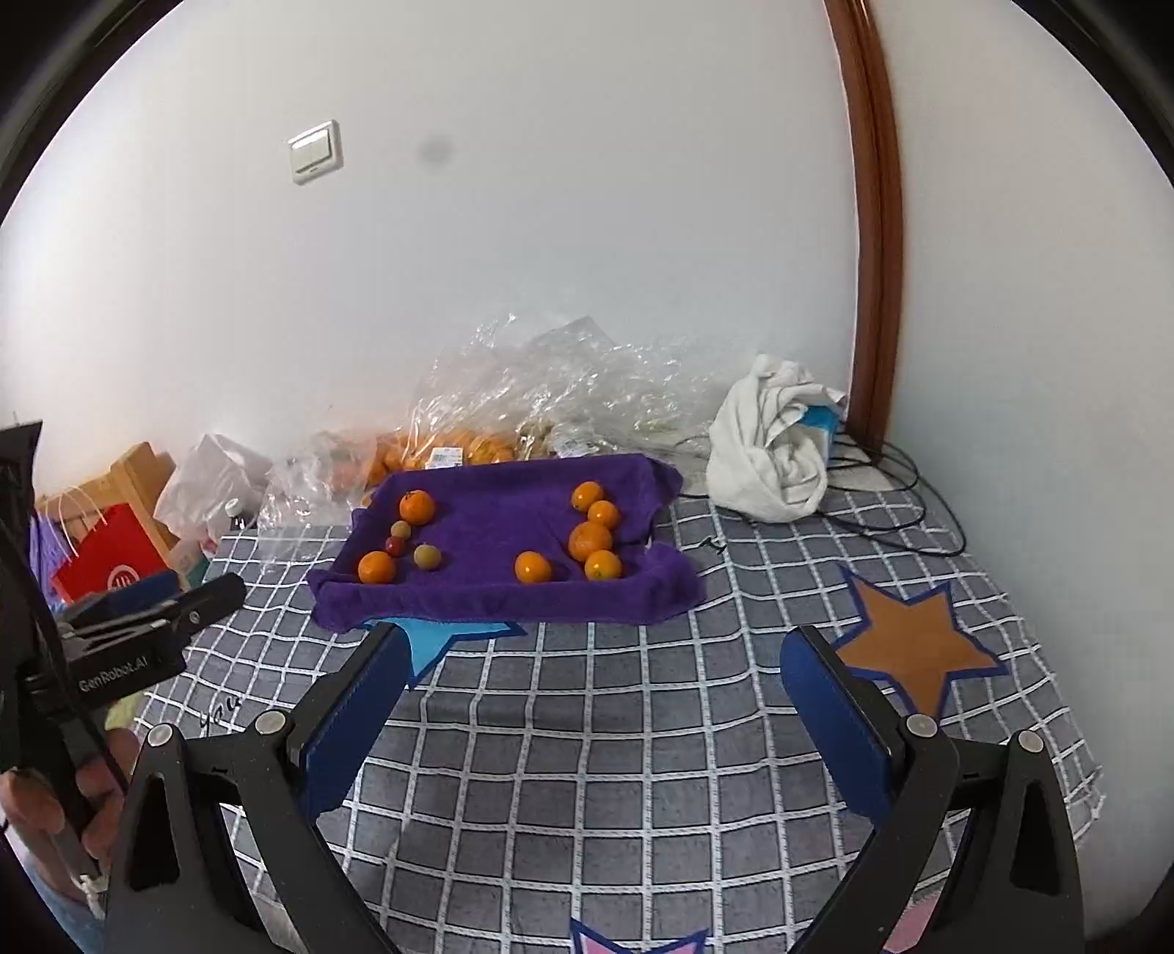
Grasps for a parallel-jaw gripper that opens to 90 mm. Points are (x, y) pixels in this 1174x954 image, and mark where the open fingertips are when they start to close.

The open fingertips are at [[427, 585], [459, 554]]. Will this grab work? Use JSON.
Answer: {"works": false, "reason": "misses"}

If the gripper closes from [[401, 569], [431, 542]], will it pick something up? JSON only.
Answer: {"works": false, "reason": "misses"}

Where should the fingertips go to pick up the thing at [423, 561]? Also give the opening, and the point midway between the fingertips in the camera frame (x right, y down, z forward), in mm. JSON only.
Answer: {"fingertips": [[412, 580], [447, 545]], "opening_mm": 56, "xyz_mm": [-171, 64, 441]}

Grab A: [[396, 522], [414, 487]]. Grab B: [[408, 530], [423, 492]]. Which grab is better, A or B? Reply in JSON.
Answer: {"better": "B", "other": "slips"}

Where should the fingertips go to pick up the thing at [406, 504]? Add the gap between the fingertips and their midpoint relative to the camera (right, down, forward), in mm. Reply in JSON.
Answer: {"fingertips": [[384, 520], [452, 500]], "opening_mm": 86, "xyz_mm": [-208, 12, 501]}

